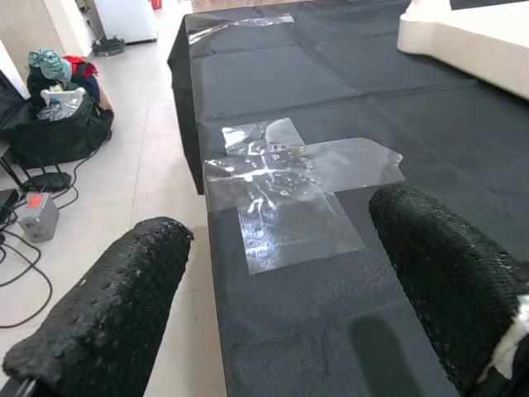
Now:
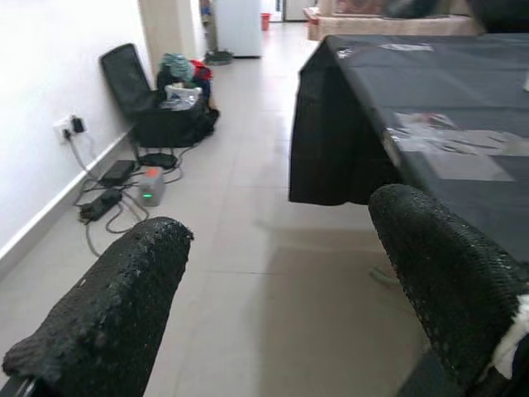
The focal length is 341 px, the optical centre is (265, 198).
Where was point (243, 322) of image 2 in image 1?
[165, 357]
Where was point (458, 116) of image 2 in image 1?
[306, 119]
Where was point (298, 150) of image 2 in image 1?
[190, 150]
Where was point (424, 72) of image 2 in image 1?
[280, 53]
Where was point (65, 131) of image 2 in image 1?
out of view
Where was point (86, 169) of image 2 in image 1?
out of view
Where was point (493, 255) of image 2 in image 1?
on the gripper
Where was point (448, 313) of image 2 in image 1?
on the gripper
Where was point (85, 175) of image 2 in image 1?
out of view
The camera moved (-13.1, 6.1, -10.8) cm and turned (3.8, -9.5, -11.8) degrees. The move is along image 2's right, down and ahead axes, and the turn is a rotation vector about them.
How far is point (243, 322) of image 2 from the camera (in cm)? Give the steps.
In image 1: (165, 357)
Lens distortion: small
Corrected for the turn = (165, 357) rotated by (-3.8, 9.5, 11.8) degrees = (190, 360)
Parallax in x = 190 - 243 = -53 px
Pixels from centre = 190 - 265 = -75 px
Depth = (focal length * move right - pixels from centre * move ahead) / parallax = (341 * (-13.1) - (-75) * (-10.8)) / (-53) = (-4467.1 - 810) / (-53) = -5277.1 / (-53) = 99.6 cm
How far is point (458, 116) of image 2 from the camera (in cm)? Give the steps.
In image 1: (306, 119)
Lens distortion: small
Corrected for the turn = (306, 119) rotated by (-3.8, 9.5, 11.8) degrees = (377, 156)
Parallax in x = 377 - 458 = -81 px
Pixels from centre = 377 - 265 = 112 px
Depth = (focal length * move right - pixels from centre * move ahead) / parallax = (341 * (-13.1) - 112 * (-10.8)) / (-81) = (-4467.1 - (-1209.6)) / (-81) = -3257.5 / (-81) = 40.2 cm
